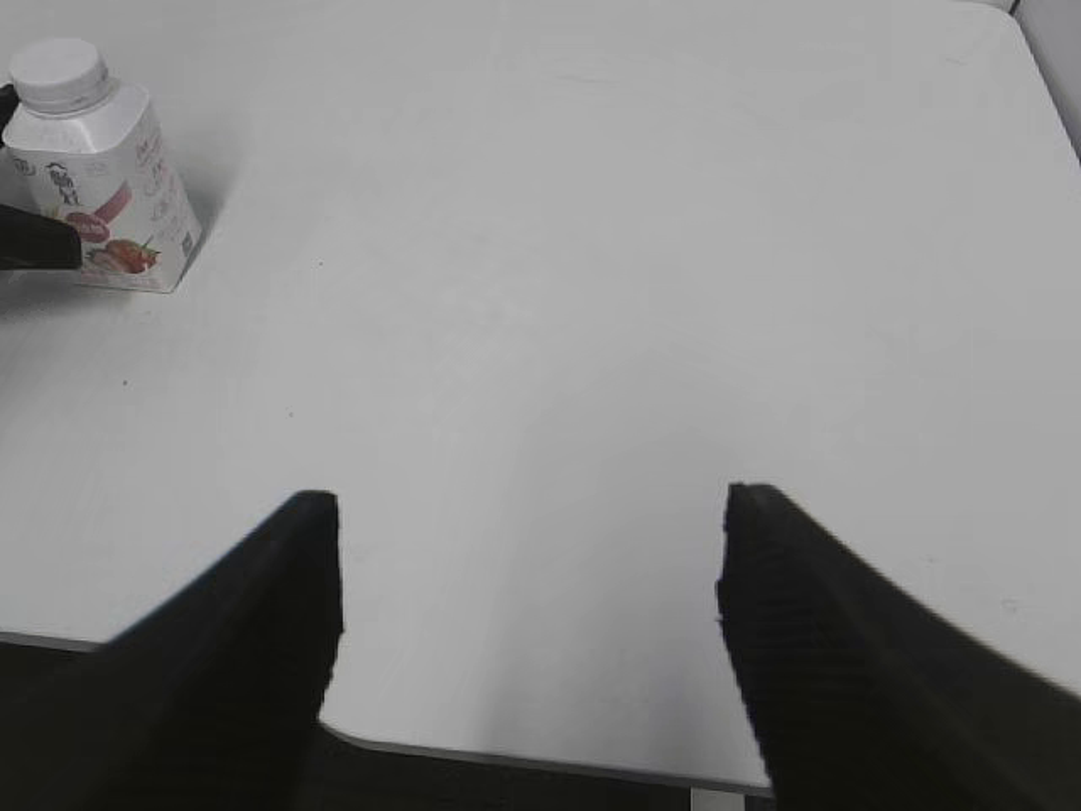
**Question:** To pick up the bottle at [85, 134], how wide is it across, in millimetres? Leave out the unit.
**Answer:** 65

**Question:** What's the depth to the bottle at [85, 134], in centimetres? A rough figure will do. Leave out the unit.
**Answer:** 38

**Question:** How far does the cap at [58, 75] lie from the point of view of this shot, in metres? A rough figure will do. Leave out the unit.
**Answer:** 0.37

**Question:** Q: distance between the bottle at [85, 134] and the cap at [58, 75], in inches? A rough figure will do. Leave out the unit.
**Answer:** 1

